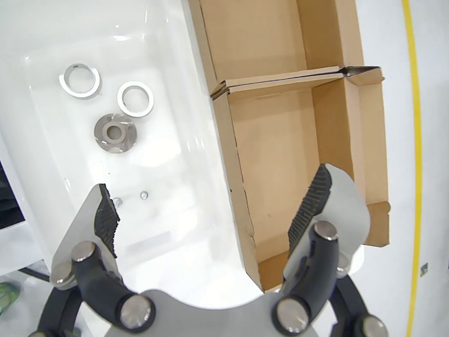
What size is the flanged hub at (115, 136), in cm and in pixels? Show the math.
True span: about 5.5 cm
Edges: (115, 113), (115, 153)
Span in pixels = 153 - 113 = 40 px
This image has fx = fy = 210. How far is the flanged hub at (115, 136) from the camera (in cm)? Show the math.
Distance = focal length * true span / span in pixels = 210 * 5.5 / 40 = 28.9 cm
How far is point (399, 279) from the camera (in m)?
1.689
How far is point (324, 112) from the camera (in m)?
0.377
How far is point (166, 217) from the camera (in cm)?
33.9
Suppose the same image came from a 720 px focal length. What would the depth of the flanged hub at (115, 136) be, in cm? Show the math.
Distance = focal length * true span / span in pixels = 720 * 5.5 / 40 = 99.0 cm
